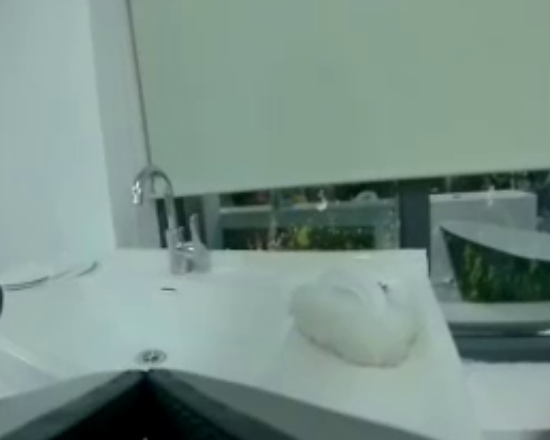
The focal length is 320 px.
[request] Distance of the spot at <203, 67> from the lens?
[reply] 0.866 m.
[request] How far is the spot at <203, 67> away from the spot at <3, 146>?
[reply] 0.872 m.
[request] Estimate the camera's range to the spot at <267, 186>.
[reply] 0.890 m.
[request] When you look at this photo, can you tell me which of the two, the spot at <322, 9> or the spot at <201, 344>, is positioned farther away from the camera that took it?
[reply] The spot at <322, 9>.
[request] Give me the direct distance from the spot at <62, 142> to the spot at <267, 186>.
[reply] 0.658 m.
